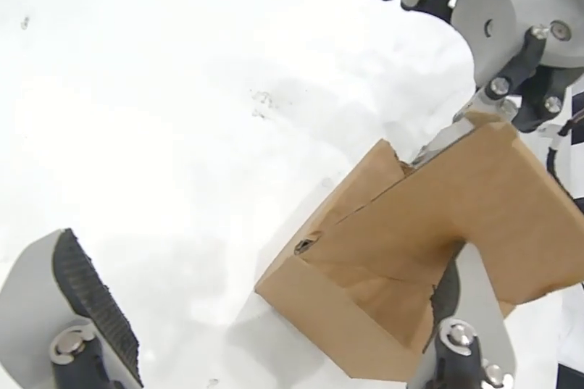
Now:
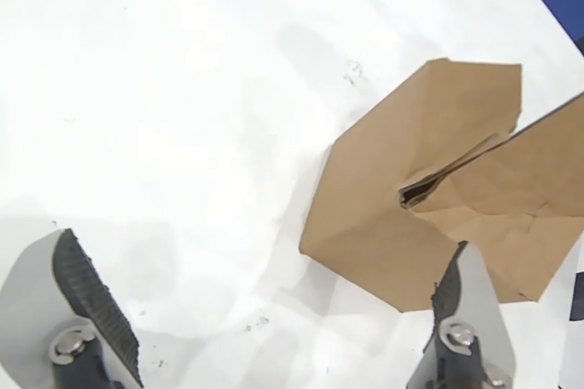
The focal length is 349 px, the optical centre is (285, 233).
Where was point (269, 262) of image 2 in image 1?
[209, 327]
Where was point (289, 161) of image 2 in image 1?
[211, 223]
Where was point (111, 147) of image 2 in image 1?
hidden
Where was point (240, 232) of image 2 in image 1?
[175, 309]
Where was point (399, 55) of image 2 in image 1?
[313, 64]
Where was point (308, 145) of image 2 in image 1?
[228, 201]
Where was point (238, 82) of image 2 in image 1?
[146, 165]
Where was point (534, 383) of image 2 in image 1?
[527, 359]
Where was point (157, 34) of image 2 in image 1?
[61, 150]
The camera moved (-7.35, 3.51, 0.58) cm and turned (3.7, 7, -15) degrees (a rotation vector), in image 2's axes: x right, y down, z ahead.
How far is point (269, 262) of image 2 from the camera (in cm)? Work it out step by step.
Match in image 1: (209, 327)
Lens distortion: small
Corrected for the turn = (209, 327) rotated by (-3.7, -7, 15) degrees = (135, 325)
Parallax in x = 135 − 269 = -134 px
Pixels from centre = 135 − 285 = -150 px
Depth = (focal length × move right − pixels from centre × move ahead) ÷ parallax = (349 × (-7.35) − (-150) × 0.58) ÷ (-134) = (-2565.15 − (-87)) ÷ (-134) = -2478.15 ÷ (-134) = 18.5 cm
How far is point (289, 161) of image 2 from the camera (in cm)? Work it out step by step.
Match in image 1: (211, 223)
Lens distortion: small
Corrected for the turn = (211, 223) rotated by (-3.7, -7, 15) degrees = (168, 220)
Parallax in x = 168 − 289 = -121 px
Pixels from centre = 168 − 285 = -117 px
Depth = (focal length × move right − pixels from centre × move ahead) ÷ parallax = (349 × (-7.35) − (-117) × 0.58) ÷ (-121) = (-2565.15 − (-67.86)) ÷ (-121) = -2497.29 ÷ (-121) = 20.6 cm
